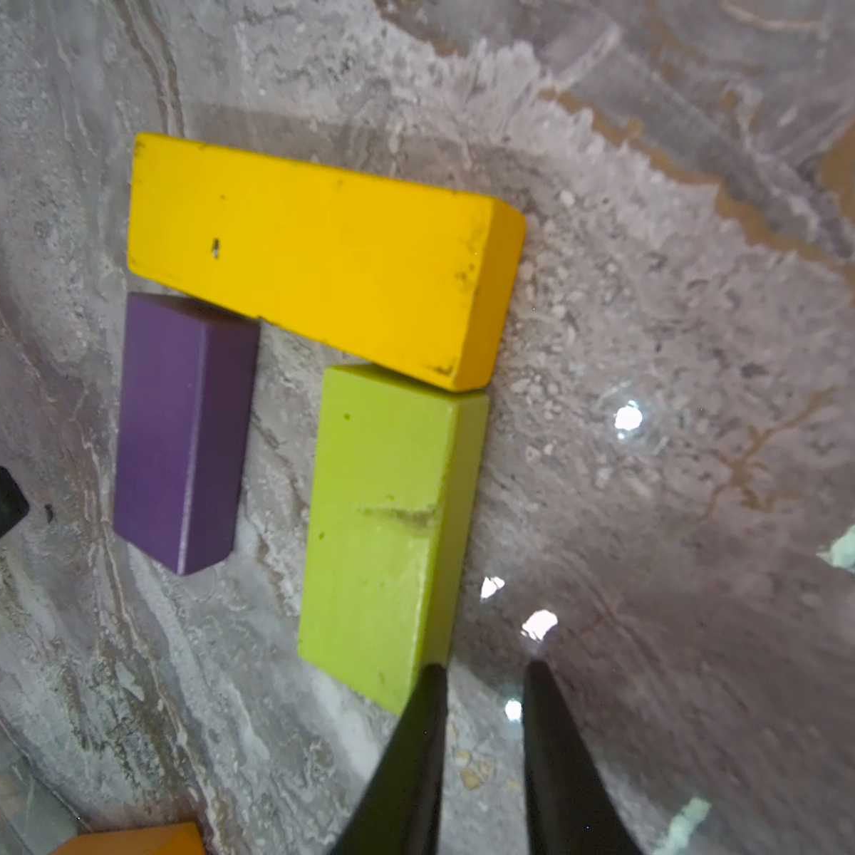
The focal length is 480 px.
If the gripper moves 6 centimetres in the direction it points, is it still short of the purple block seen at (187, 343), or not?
no
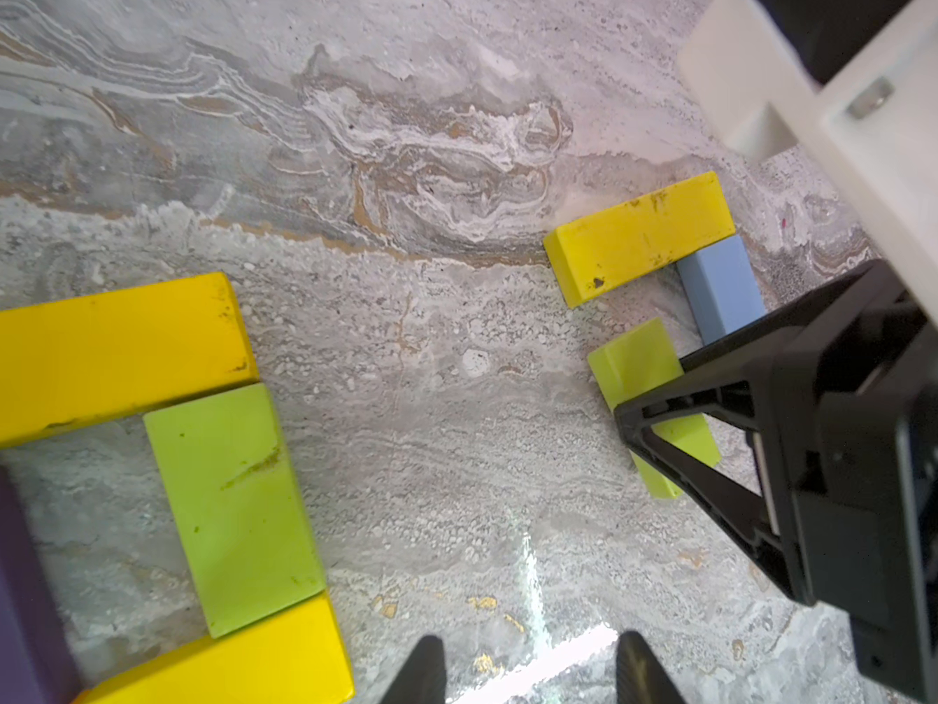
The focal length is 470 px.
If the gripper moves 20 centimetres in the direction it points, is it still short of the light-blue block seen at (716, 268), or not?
no
